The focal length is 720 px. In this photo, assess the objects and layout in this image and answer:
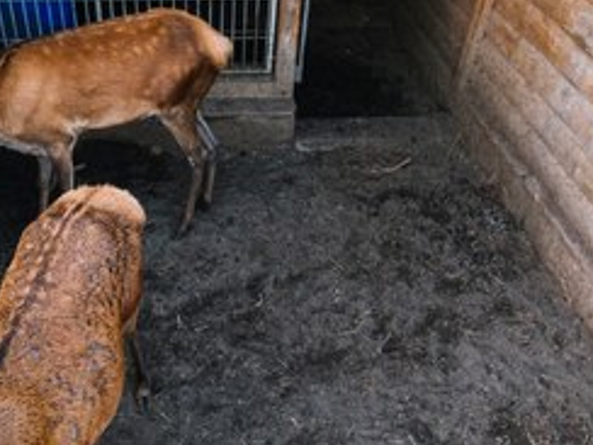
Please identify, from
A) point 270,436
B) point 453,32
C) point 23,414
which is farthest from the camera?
point 453,32

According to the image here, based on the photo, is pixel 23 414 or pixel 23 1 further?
pixel 23 1

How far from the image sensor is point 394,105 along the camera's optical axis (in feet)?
20.8

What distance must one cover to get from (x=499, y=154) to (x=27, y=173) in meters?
3.31

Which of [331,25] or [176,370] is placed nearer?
[176,370]

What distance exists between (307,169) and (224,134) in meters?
0.68

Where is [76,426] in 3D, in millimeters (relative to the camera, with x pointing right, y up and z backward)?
(-794, -736, -2446)

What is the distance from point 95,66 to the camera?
4.23 meters

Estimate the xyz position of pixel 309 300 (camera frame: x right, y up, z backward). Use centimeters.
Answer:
(6, -47, -420)

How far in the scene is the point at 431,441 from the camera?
3.42m

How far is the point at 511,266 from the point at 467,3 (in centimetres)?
231

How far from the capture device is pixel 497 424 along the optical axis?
3545 mm

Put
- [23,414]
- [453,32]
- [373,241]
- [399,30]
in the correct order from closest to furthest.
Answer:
[23,414] < [373,241] < [453,32] < [399,30]

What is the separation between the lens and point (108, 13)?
521 cm

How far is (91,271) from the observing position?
278cm

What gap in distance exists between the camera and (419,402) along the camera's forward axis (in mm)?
3615

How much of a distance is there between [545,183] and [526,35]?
1.03 m

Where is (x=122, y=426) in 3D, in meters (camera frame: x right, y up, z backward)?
(-0.85, -0.99, -3.32)

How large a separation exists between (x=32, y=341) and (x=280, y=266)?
84.8 inches

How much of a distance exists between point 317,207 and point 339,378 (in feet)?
5.15

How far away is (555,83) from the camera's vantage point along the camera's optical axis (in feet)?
15.2

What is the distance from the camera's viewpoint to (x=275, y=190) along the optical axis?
513 cm

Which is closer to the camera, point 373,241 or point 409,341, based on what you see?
point 409,341
